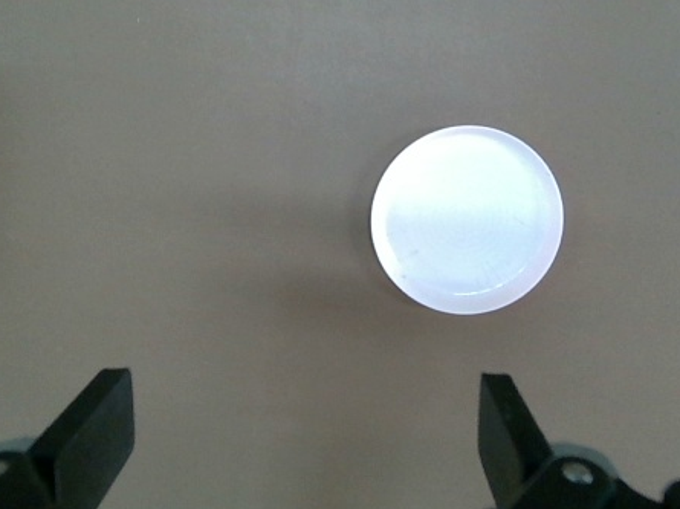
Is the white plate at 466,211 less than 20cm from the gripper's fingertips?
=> no
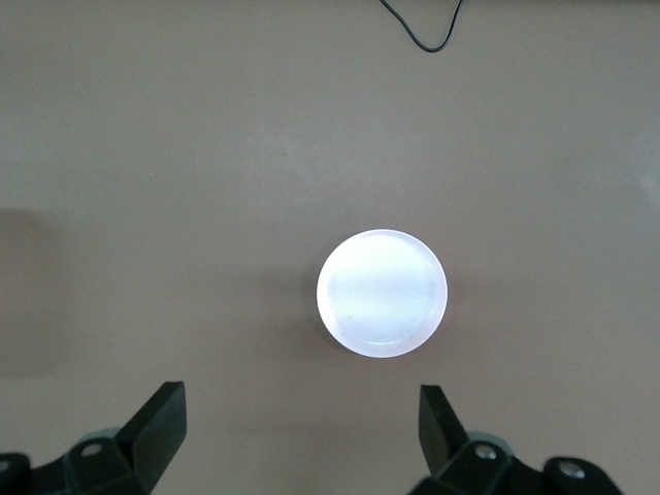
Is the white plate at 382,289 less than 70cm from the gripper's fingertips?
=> yes
